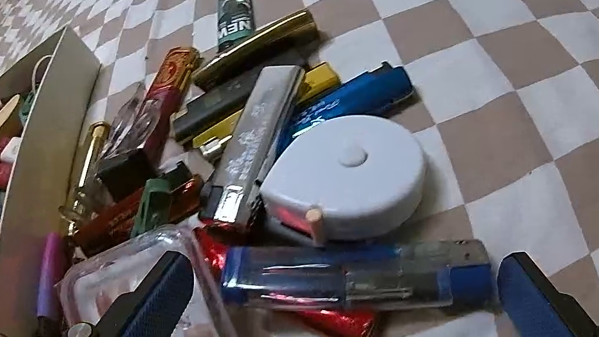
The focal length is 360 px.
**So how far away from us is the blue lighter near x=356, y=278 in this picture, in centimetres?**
10.4

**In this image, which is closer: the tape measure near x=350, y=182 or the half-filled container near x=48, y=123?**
tape measure

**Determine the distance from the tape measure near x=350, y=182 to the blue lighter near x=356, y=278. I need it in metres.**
0.031

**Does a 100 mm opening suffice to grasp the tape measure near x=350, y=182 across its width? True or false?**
True.

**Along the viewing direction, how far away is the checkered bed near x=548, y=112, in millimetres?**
133

